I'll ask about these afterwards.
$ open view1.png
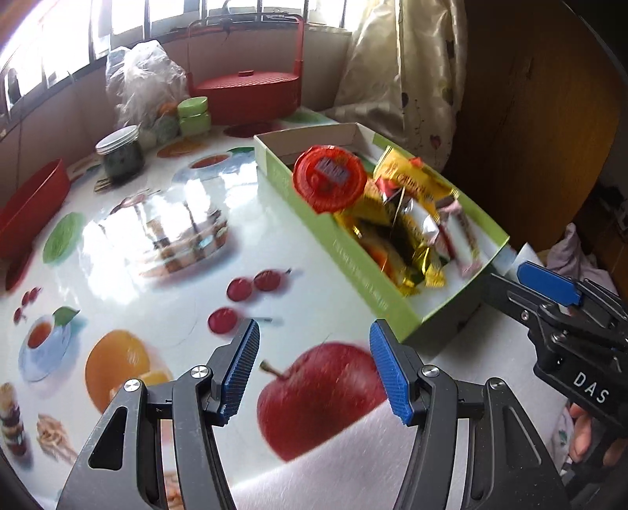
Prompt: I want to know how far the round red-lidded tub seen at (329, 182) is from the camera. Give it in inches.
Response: about 6.0 inches

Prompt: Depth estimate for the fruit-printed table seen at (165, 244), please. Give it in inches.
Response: about 7.2 inches

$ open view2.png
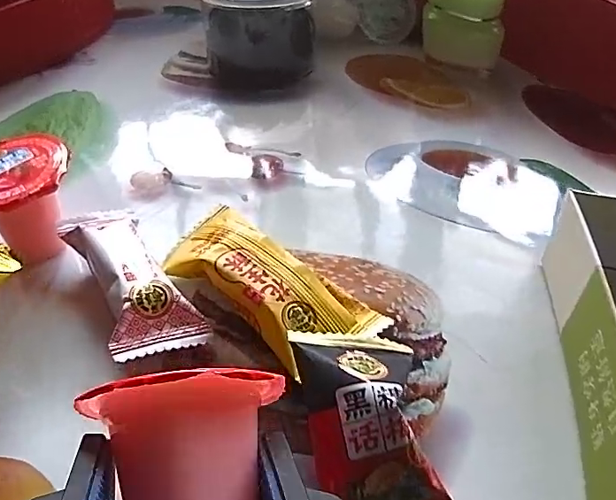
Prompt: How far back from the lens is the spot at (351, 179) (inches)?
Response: about 9.7 inches

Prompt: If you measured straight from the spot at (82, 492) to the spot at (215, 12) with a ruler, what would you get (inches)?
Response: about 10.9 inches

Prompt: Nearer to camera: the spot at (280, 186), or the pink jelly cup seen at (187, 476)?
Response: the pink jelly cup seen at (187, 476)

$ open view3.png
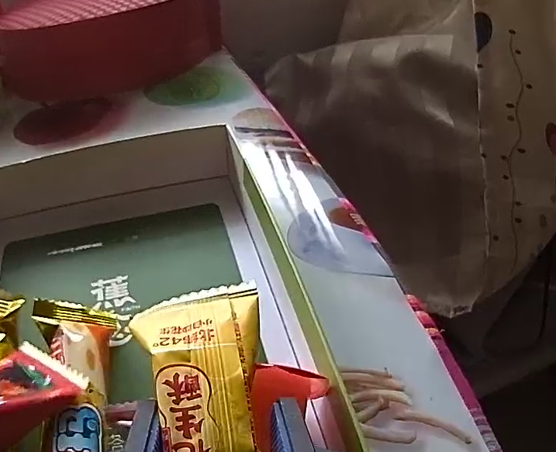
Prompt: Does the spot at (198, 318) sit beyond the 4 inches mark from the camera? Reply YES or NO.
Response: YES

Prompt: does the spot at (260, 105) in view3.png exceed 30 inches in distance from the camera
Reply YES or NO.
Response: NO

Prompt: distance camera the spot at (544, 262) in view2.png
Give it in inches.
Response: about 8.2 inches

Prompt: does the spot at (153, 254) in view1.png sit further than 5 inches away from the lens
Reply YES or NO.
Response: YES

